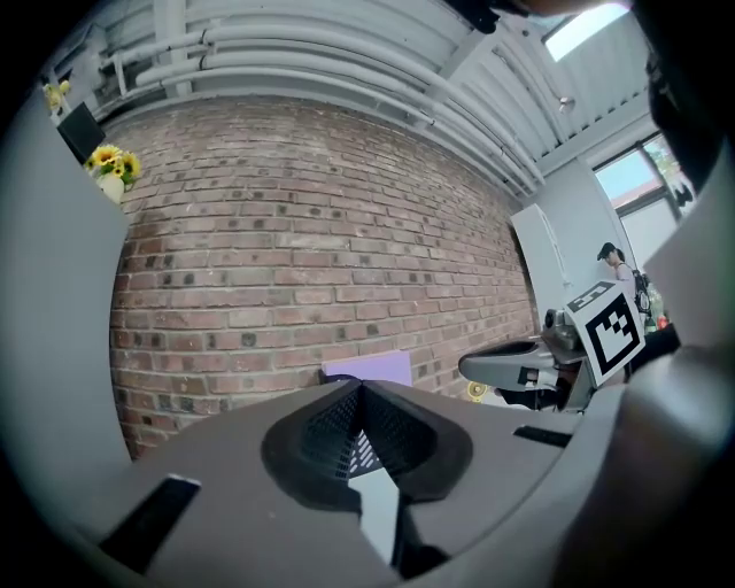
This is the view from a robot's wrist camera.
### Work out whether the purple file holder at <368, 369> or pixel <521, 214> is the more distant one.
Pixel <521, 214>

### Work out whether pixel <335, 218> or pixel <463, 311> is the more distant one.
Pixel <463, 311>

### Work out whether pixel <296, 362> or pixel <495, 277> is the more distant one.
Pixel <495, 277>

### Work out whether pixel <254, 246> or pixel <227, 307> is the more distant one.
Pixel <254, 246>

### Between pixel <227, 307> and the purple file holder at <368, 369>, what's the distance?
About 41.7 cm

